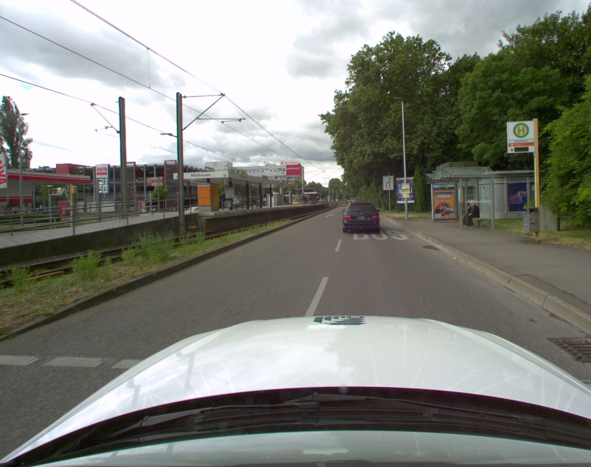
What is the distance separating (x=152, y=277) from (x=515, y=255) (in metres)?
7.86

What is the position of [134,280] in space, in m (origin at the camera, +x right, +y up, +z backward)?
(-2.83, -0.80, -6.14)

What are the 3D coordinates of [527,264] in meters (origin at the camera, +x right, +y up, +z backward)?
(4.66, -0.62, -5.79)

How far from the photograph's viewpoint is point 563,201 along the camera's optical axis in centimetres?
901

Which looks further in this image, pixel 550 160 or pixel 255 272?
pixel 550 160

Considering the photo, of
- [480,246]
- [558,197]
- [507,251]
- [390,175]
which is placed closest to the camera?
[507,251]

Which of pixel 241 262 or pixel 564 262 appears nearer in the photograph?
pixel 564 262

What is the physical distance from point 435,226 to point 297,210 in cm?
3046

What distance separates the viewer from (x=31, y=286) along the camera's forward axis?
621 cm

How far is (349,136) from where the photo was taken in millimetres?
35030

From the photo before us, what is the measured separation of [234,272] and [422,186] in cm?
2777

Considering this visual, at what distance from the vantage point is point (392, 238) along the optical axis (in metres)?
12.1

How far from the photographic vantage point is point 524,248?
293 inches

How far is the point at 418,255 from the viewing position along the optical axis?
27.3ft

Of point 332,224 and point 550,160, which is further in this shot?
point 332,224

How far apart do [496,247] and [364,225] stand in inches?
238

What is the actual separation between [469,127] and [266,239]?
20333 millimetres

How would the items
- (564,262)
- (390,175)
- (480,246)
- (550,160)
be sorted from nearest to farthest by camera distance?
(564,262) < (480,246) < (550,160) < (390,175)

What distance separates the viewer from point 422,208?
102 ft

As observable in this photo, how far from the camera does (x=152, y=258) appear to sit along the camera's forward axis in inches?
306

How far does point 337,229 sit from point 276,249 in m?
7.03

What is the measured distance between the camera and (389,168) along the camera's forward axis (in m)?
37.5

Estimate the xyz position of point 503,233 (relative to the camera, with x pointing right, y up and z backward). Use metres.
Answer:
(7.65, -0.01, -10.61)
